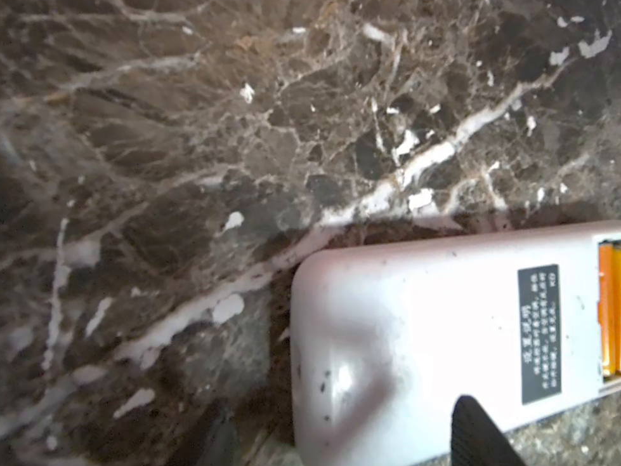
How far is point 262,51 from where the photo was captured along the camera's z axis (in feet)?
0.36

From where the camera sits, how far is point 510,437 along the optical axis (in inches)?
6.02

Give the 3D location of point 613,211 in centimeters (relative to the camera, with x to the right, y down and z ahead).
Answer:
(12.3, -0.8, 16.5)

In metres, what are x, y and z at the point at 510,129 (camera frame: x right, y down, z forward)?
(0.071, -0.034, 0.143)

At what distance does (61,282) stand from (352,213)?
0.239 ft

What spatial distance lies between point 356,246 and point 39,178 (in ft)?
0.26

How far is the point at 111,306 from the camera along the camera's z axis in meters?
0.10

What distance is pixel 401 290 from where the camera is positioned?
111mm

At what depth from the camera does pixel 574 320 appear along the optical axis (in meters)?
0.13

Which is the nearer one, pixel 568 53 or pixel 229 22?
pixel 229 22

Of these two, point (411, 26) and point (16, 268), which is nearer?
point (16, 268)

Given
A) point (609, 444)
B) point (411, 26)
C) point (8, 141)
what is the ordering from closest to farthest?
1. point (8, 141)
2. point (411, 26)
3. point (609, 444)

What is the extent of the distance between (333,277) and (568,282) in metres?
0.08

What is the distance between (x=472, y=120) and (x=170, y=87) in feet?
0.31

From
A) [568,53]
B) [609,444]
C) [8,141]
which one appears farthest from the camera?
[609,444]

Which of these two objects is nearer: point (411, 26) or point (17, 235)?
point (17, 235)

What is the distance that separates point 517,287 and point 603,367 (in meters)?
0.05

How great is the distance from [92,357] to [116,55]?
0.07 metres

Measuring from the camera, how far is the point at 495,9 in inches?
5.38

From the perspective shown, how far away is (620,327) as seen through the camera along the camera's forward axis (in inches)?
5.74

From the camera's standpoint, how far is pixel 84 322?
0.339 feet

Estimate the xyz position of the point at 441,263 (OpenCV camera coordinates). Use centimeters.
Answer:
(3.6, 0.7, 11.5)

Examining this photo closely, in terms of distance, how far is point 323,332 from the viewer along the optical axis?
0.343 feet
